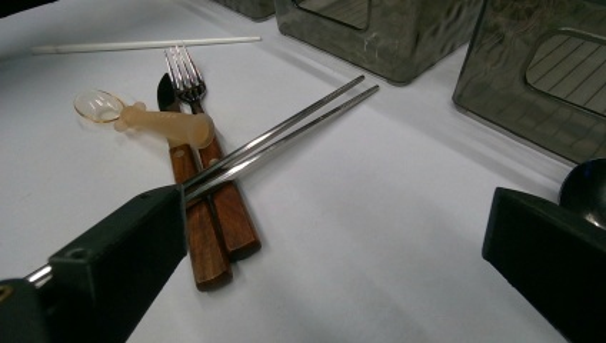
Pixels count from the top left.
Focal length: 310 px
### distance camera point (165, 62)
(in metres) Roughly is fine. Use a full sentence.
From the viewpoint of this photo, point (165, 62) is 0.29 m away.

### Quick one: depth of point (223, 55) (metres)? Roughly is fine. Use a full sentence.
Seen from the camera, point (223, 55) lies at a depth of 0.28 m.

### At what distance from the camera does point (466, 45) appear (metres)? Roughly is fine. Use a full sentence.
The estimated depth of point (466, 45) from the camera is 0.25 m.

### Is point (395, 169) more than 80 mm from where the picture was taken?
yep

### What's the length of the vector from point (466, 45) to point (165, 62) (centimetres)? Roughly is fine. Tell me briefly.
Straight-line distance, point (466, 45) to point (165, 62): 26 cm.

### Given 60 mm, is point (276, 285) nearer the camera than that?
nope

